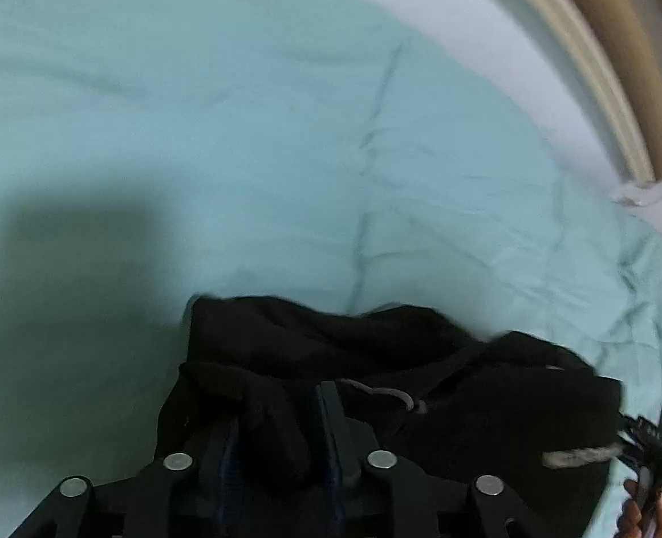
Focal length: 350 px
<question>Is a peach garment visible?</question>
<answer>No</answer>
<question>What distance separates pixel 438,165 from the camera? Give it in millimeters. Just the number.</question>
<answer>330</answer>
<question>Guess how far the pale green bed cover at pixel 119,112 is from the lens. Give it in millimeters. Just the number.</question>
<answer>146</answer>
